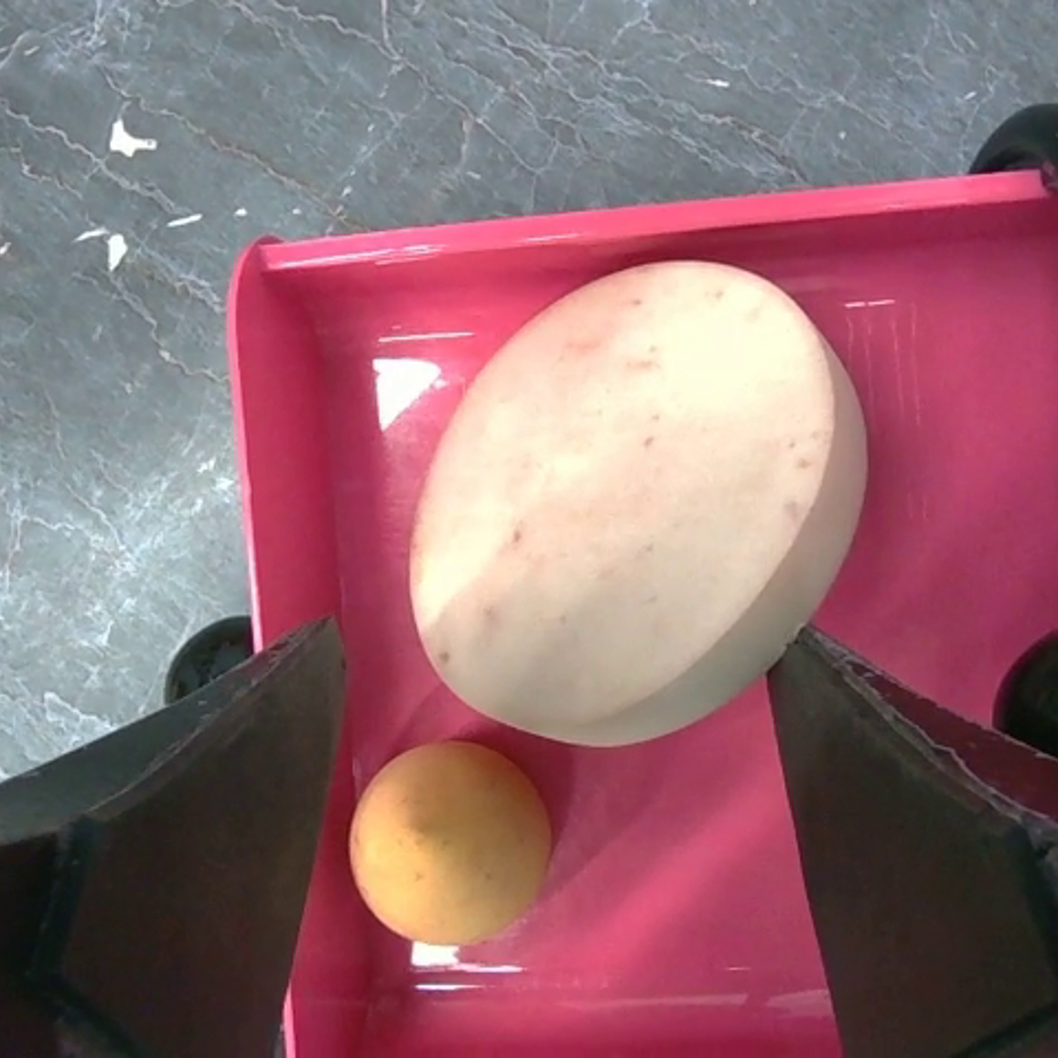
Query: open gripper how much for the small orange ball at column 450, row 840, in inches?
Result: Close to 1.5 inches.
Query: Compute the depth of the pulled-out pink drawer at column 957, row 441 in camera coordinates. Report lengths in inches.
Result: 7.9 inches or so.
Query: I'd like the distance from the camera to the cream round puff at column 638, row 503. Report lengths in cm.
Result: 15.0 centimeters, roughly.
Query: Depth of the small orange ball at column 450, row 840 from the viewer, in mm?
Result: Around 171 millimeters.
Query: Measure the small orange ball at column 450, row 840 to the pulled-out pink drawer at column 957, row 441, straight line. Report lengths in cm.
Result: Around 13.0 centimeters, point to point.
